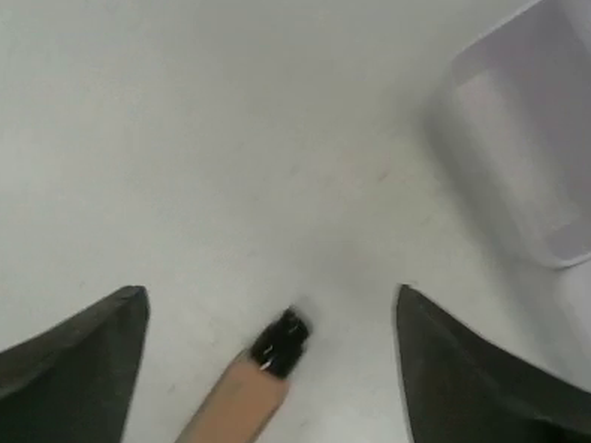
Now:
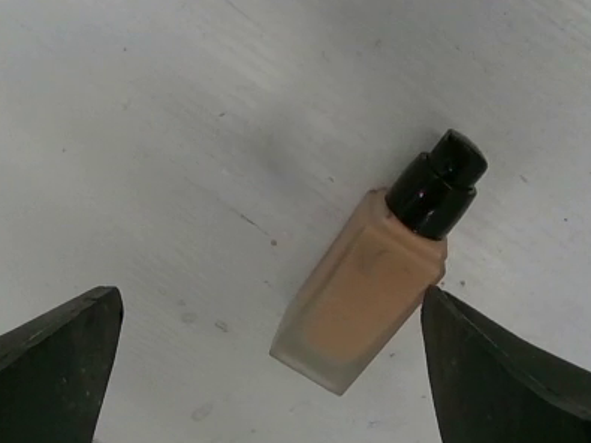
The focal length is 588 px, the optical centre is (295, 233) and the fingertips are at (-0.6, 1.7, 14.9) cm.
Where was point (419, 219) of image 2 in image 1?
[269, 362]
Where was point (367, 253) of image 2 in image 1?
[234, 384]
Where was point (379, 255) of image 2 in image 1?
[242, 385]
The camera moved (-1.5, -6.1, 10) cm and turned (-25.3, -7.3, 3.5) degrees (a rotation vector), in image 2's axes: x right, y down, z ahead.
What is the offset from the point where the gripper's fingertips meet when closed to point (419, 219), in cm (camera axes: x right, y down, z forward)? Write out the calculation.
In image 1: (269, 362)
Lens distortion: small
Without the rotation = (269, 362) rotated by (25.3, 7.3, -3.5) degrees = (345, 97)
Disparity in y = 97 - 219 = -122 px
Pixels from centre = 97 - 233 = -136 px
Depth = (focal length * move down - pixels from centre * move ahead) / disparity = (588 * (-6.1) - (-136) * 10) / (-122) = (-3586.8 - (-1360)) / (-122) = -2226.8 / (-122) = 18.3 cm
Right of the camera = (x - centre x) * depth / focal length = (419 - 295) * 18.3 / 588 = 3.9 cm
Down from the camera = (y - centre y) * depth / focal length = (219 - 233) * 18.3 / 588 = -0.4 cm
From the fingertips = (right, down, depth) - fingertips = (3.9, -0.4, 18.3) - (-0.6, 1.7, 14.9) = (4.5, -2.1, 3.4) cm
Would closing now pinch that exact spot? no
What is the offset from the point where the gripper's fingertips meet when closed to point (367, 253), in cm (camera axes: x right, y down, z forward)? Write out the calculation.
In image 1: (234, 384)
Lens distortion: small
Without the rotation = (234, 384) rotated by (25.3, 7.3, -3.5) degrees = (312, 121)
Disparity in y = 121 - 253 = -132 px
Pixels from centre = 121 - 233 = -112 px
Depth = (focal length * move down - pixels from centre * move ahead) / disparity = (588 * (-6.1) - (-112) * 10) / (-132) = (-3586.8 - (-1120)) / (-132) = -2466.8 / (-132) = 18.7 cm
Right of the camera = (x - centre x) * depth / focal length = (367 - 295) * 18.7 / 588 = 2.3 cm
Down from the camera = (y - centre y) * depth / focal length = (253 - 233) * 18.7 / 588 = 0.6 cm
From the fingertips = (right, down, depth) - fingertips = (2.3, 0.6, 18.7) - (-0.6, 1.7, 14.9) = (2.9, -1.1, 3.8) cm
Would closing now pinch that exact spot? no
